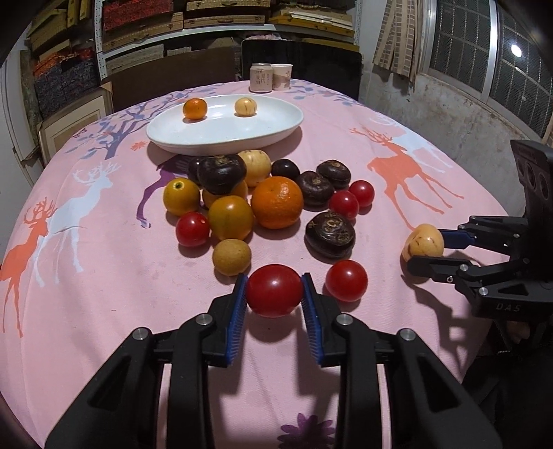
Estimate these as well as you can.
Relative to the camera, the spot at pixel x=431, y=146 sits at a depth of 34.3 cm.
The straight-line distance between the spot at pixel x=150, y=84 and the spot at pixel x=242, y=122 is 117.4 cm.
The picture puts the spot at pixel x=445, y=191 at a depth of 25.2 cm.
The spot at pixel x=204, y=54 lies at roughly 96.3 cm from the camera.
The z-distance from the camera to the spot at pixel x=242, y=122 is 34.2 cm.
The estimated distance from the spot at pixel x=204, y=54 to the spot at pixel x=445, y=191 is 144.8 cm.
